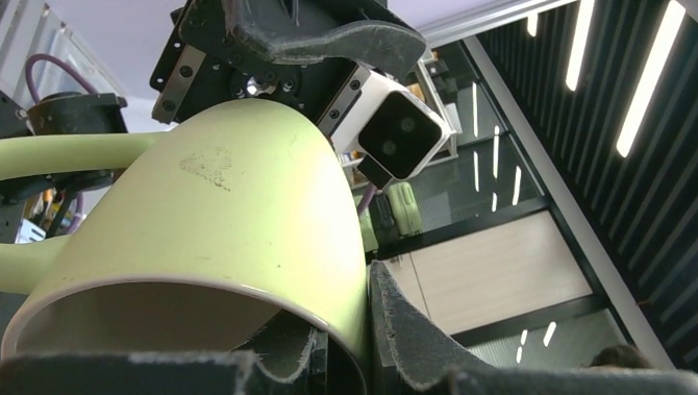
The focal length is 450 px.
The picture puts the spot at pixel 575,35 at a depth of 11.1 ft.
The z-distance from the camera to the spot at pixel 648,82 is 8.9 ft.
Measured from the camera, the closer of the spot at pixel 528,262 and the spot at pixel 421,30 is the spot at pixel 421,30.
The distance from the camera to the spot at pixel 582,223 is 12.1 ft.
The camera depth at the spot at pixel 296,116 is 0.5 ft.
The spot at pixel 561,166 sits 13.2 ft from the camera.
